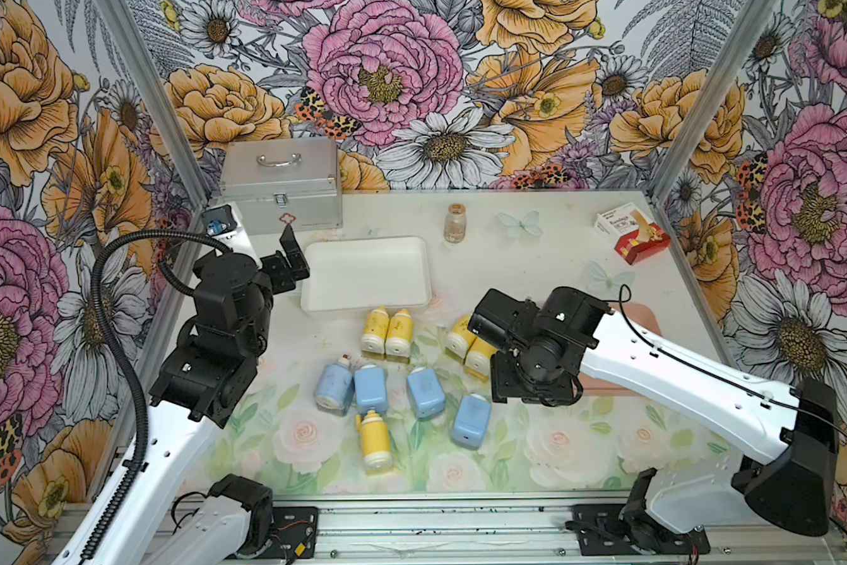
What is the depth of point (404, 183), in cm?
127.0
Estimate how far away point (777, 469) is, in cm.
41.8
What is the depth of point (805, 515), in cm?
42.8
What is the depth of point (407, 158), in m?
1.20
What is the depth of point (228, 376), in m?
0.50
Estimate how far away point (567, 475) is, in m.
0.81
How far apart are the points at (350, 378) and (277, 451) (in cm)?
17.6
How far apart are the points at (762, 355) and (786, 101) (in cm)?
47.3
